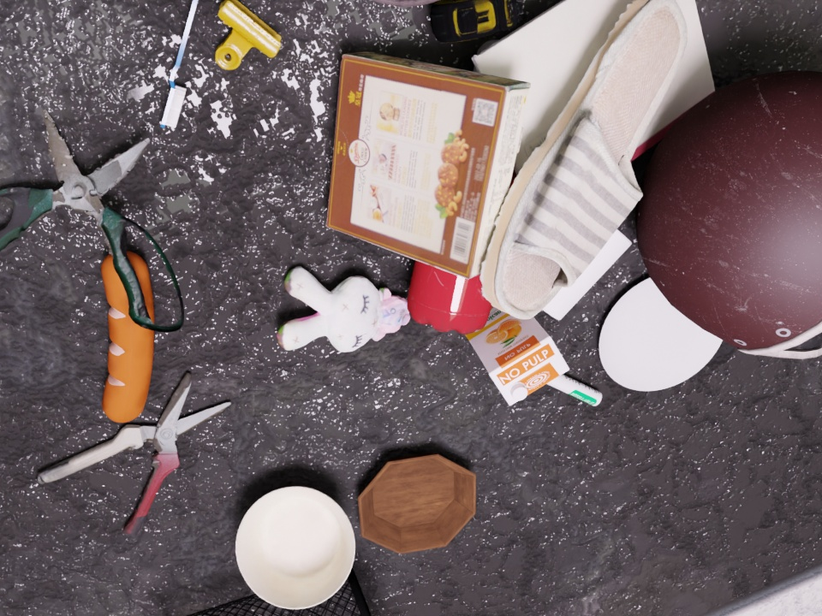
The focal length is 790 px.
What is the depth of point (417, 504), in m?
0.812
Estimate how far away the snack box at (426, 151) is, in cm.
60.9
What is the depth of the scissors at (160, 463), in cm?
75.8
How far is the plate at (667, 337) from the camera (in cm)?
78.6
